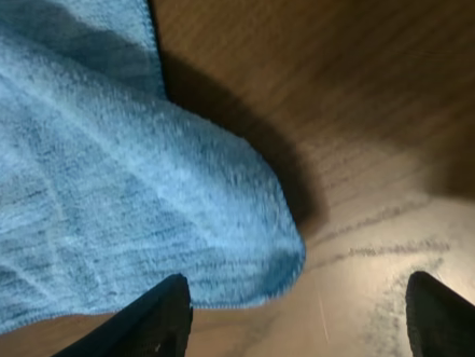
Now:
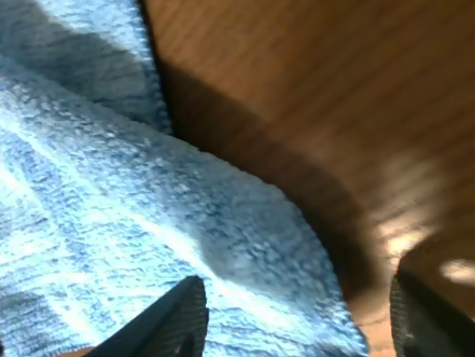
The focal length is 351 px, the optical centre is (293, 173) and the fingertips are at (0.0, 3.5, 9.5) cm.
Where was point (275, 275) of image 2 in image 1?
[242, 191]
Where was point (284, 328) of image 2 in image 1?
[250, 251]
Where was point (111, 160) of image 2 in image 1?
[126, 114]
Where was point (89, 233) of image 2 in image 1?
[85, 199]
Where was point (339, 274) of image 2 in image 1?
[286, 192]
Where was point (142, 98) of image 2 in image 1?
[147, 78]
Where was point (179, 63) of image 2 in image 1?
[176, 53]
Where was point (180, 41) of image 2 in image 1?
[178, 38]
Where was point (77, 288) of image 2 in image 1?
[66, 251]
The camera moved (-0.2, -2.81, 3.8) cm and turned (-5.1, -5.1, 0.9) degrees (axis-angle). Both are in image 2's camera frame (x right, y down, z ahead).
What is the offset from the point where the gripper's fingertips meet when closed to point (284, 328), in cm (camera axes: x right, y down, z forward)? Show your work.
Same point in image 1: (250, 251)
Lens distortion: small
Corrected for the turn = (250, 251) rotated by (5.1, 5.1, -0.9) degrees = (283, 219)
Parallax in y = 219 - 328 = -109 px
Pixels from centre = 219 - 173 = 46 px
Depth = (focal length · move down - pixels from centre · move ahead) / parallax = (351 · (-2.81) - 46 · 3.8) / (-109) = (-986.31 - 174.8) / (-109) = -1161.11 / (-109) = 10.7 cm
Right of the camera = (x - centre x) · depth / focal length = (284 - 293) · 10.7 / 351 = -0.3 cm
Down from the camera = (y - centre y) · depth / focal length = (328 - 173) · 10.7 / 351 = 4.7 cm
Offset = (right, down, depth) - fingertips = (-0.3, 4.7, 10.7) - (0.0, 3.5, 9.5) = (-0.3, 1.2, 1.2) cm
Between the fingers? maybe
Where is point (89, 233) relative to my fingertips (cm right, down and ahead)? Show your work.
Same point in image 1: (85, 199)
Lens distortion: small
Corrected for the turn = (85, 199) rotated by (5.1, 5.1, -0.9) degrees = (126, 170)
Parallax in y = 170 - 233 = -63 px
Pixels from centre = 170 - 173 = -3 px
Depth = (focal length · move down - pixels from centre · move ahead) / parallax = (351 · (-2.81) - (-3) · 3.8) / (-63) = (-986.31 - (-11.4)) / (-63) = -974.91 / (-63) = 15.5 cm
Right of the camera = (x - centre x) · depth / focal length = (89 - 293) · 15.5 / 351 = -9.0 cm
Down from the camera = (y - centre y) · depth / focal length = (233 - 173) · 15.5 / 351 = 2.6 cm
Offset = (right, down, depth) - fingertips = (-9.0, 2.6, 15.5) - (0.0, 3.5, 9.5) = (-9.0, -0.9, 6.0) cm
Between the fingers? no
